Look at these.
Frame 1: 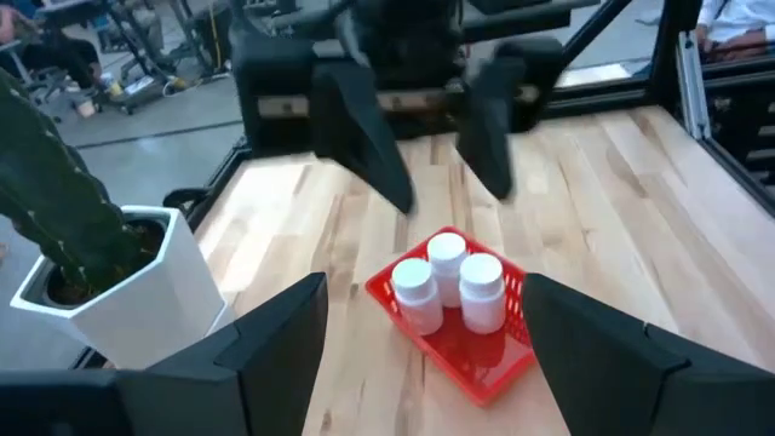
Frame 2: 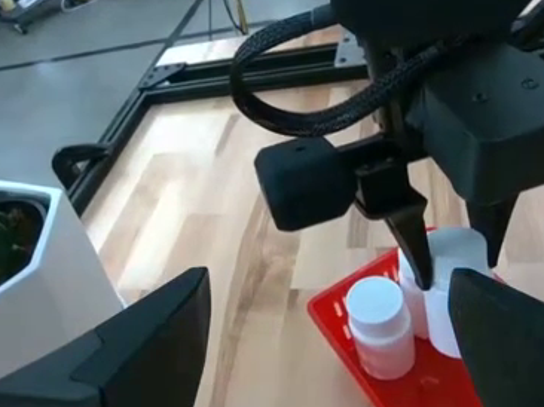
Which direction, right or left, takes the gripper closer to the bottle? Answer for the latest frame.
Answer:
Right
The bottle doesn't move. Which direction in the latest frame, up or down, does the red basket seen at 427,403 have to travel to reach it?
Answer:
Up
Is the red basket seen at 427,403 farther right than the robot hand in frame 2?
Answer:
Yes
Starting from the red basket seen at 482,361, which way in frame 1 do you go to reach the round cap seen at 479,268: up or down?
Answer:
Up
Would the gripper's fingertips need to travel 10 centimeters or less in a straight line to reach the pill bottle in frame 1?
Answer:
No
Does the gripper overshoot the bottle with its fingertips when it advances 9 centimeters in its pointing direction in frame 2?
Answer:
No
